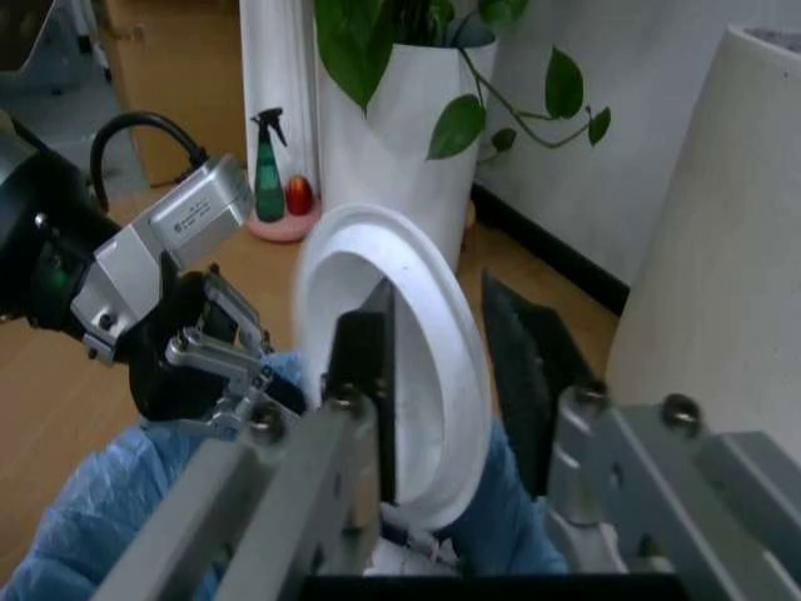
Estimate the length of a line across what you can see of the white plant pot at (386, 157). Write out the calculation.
Real span ≈ 33.3 cm
Opposite edges: (321, 157), (476, 157)
Span in pixels = 476 - 321 = 155 px
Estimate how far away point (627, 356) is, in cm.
48.7
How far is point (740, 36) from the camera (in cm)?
36.5
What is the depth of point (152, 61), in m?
1.05
